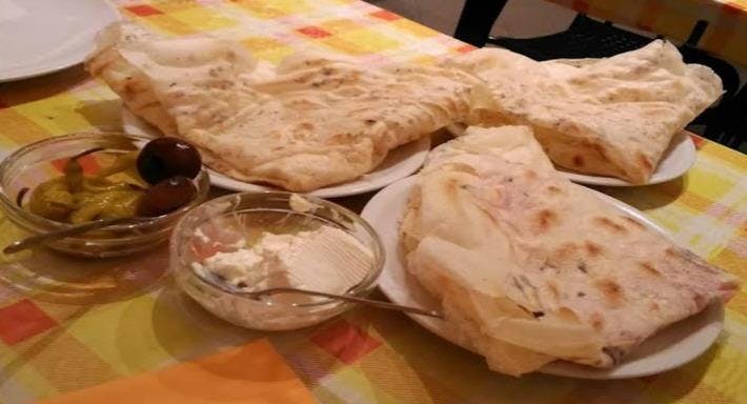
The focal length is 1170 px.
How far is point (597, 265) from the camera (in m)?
0.62
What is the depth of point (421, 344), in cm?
60.0
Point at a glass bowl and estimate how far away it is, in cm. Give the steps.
Location: (247, 225)
Endpoints: (169, 250), (382, 259)
Size in the image = √((382 − 169)² + (259 − 250)²) = 213 px
Actual size ≈ 11.2 cm
Distance from the camera = focal length × actual size / size in the image = 1170 × 11.2 / 213 = 61.5 cm
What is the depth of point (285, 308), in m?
0.57
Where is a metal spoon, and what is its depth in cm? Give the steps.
Location: (320, 294)
Endpoints: (196, 273), (442, 315)
Size in the image = √((442 − 196)² + (315 − 273)²) = 250 px
Actual size ≈ 12.3 cm
Distance from the camera = focal length × actual size / size in the image = 1170 × 12.3 / 250 = 57.6 cm
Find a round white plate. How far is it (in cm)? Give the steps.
Location: (632, 365)
Endpoints: (361, 214), (702, 352)
Size in the image = √((702 − 361)² + (352 − 214)²) = 368 px
Actual size ≈ 19.2 cm
Distance from the camera = focal length × actual size / size in the image = 1170 × 19.2 / 368 = 61.0 cm
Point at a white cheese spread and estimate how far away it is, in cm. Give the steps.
Location: (295, 261)
Endpoints: (194, 265), (372, 257)
Size in the image = √((372 − 194)² + (265 − 257)²) = 178 px
Actual size ≈ 9.2 cm
Distance from the camera = focal length × actual size / size in the image = 1170 × 9.2 / 178 = 60.5 cm
